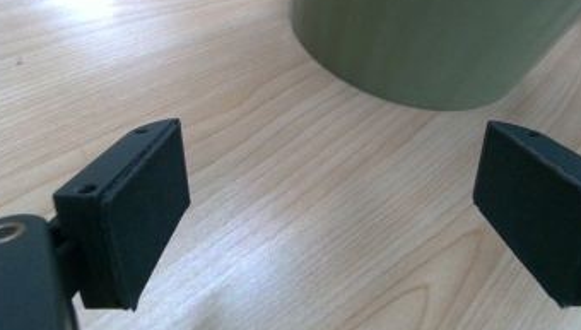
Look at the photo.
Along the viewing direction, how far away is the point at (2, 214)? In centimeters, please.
The depth is 14.8 centimeters.
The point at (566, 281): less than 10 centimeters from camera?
yep
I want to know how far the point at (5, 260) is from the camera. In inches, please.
The depth is 2.4 inches.
